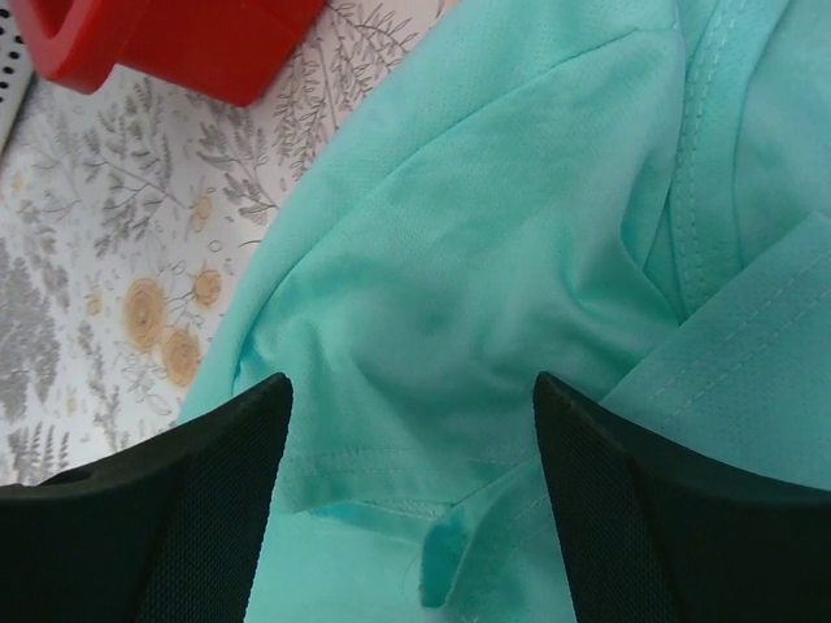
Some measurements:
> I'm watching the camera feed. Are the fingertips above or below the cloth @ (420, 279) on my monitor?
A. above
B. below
B.
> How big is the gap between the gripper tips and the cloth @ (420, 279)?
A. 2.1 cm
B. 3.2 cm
B.
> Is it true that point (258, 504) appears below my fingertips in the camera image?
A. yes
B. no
A.
